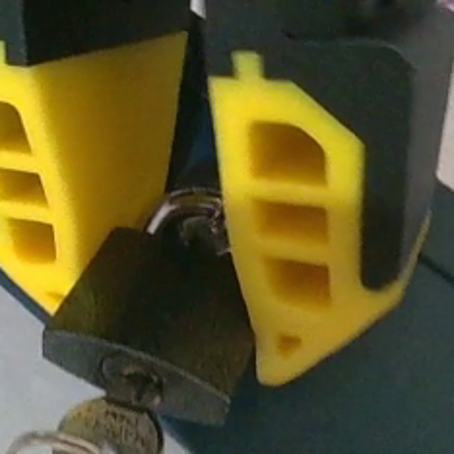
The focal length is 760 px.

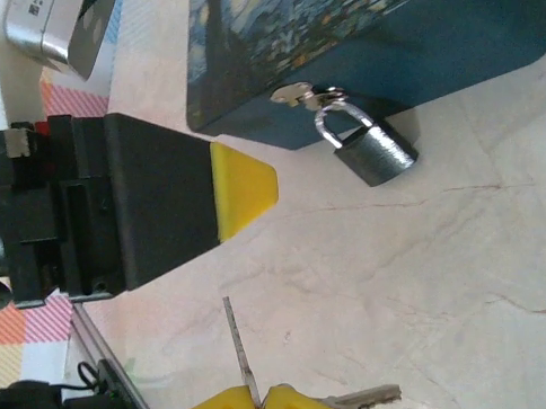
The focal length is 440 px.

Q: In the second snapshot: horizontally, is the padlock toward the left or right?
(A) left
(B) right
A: B
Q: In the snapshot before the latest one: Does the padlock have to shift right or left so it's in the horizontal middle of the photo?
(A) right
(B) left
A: A
